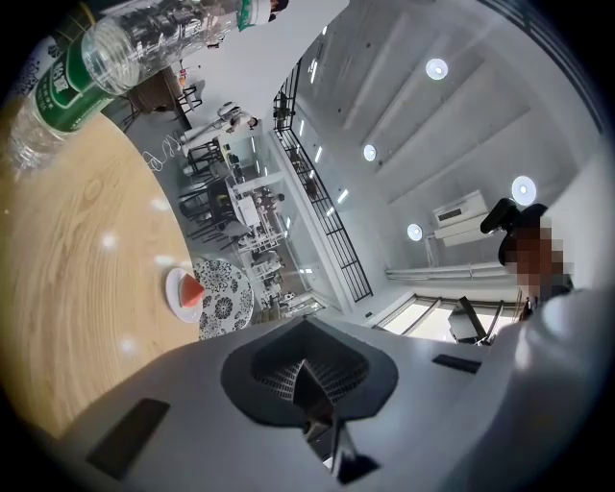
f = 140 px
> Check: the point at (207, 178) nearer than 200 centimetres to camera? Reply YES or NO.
NO.
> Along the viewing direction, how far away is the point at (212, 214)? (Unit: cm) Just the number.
174.9
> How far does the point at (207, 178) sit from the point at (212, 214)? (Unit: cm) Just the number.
156.1
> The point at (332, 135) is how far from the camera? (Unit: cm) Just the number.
462.8
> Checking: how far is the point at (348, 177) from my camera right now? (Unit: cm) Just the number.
474.6
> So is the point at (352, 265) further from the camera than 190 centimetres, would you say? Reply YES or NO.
YES.
